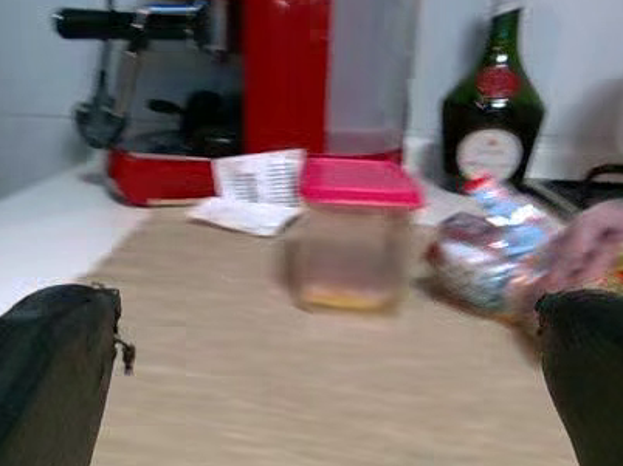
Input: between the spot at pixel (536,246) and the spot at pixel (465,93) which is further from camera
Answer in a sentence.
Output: Of the spot at pixel (536,246) and the spot at pixel (465,93), the more remote from the camera is the spot at pixel (465,93).
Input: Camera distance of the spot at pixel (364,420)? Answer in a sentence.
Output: In this image, the depth of the spot at pixel (364,420) is roughly 22.3 cm.
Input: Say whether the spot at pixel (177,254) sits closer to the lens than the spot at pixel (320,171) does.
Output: Nope
